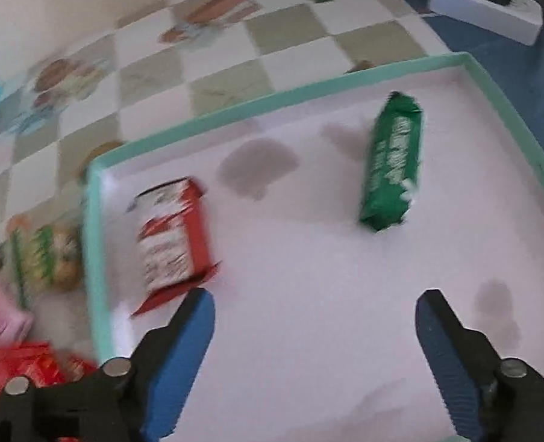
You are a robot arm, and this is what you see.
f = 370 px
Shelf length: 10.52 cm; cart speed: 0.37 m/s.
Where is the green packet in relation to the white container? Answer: The green packet is inside the white container.
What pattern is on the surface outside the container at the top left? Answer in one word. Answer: Checkered
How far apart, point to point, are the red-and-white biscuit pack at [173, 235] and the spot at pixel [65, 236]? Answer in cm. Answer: 8.9
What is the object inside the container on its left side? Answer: It is a small red packet with white markings.
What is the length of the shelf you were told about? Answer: The shelf is 10.52 cm long.
